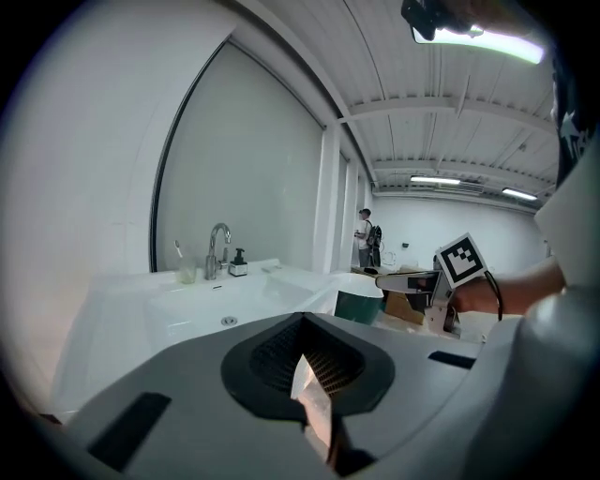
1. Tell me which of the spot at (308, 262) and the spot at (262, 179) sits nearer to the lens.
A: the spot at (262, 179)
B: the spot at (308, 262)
A
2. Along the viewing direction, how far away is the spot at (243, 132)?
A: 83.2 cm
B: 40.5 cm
A
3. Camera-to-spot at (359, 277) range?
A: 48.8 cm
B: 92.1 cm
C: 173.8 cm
C
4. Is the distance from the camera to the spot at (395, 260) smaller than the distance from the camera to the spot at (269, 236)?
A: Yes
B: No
B
